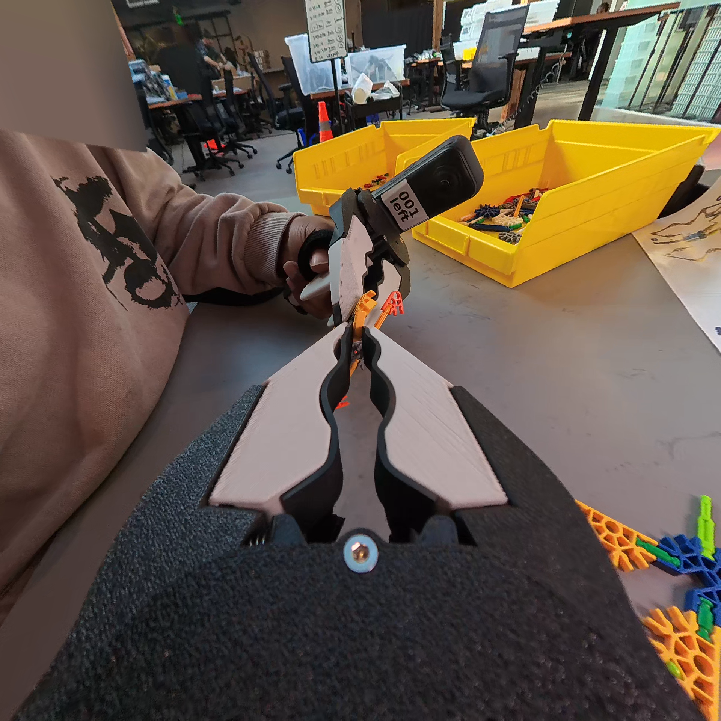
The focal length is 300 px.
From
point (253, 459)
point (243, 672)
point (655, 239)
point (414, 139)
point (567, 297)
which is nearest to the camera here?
point (243, 672)

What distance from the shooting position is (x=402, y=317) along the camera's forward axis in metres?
0.326

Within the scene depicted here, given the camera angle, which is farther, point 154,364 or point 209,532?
point 154,364

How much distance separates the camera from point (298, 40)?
210.2cm

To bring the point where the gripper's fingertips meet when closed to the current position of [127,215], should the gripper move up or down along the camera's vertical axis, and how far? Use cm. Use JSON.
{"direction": "up", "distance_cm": 12.1}

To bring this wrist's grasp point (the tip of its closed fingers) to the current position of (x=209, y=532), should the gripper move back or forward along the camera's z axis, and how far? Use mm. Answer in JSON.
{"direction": "back", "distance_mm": 94}

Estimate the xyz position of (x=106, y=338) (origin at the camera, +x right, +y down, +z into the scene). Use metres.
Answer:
(-0.193, -0.017, 0.230)

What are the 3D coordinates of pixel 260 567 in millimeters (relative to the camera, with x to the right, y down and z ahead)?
(-17, 34, 50)

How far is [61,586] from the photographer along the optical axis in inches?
6.97

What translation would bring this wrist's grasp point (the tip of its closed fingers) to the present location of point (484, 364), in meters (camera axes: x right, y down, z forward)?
(0.109, 0.018, 0.111)

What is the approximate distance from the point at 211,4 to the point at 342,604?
786.3cm

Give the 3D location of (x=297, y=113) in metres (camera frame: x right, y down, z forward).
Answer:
(-0.666, -2.619, 3.204)

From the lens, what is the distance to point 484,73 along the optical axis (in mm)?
2822

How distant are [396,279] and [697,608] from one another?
24.4 centimetres

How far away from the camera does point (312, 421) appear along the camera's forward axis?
8.3cm

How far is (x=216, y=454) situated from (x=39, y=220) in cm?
26.0

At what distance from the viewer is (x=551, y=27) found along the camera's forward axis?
7.329ft

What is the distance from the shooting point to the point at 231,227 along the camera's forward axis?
331 mm

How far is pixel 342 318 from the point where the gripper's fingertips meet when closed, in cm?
2.8

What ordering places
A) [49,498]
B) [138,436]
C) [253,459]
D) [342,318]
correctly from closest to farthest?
[253,459], [342,318], [49,498], [138,436]

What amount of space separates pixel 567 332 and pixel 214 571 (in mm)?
324

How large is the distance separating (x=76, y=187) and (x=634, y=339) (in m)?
0.495

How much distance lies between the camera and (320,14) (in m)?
1.654

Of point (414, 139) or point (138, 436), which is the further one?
point (414, 139)

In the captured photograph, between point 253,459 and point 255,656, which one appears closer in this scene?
point 255,656

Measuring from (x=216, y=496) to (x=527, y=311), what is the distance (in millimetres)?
326

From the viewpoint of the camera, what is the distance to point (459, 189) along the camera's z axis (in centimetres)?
23.9
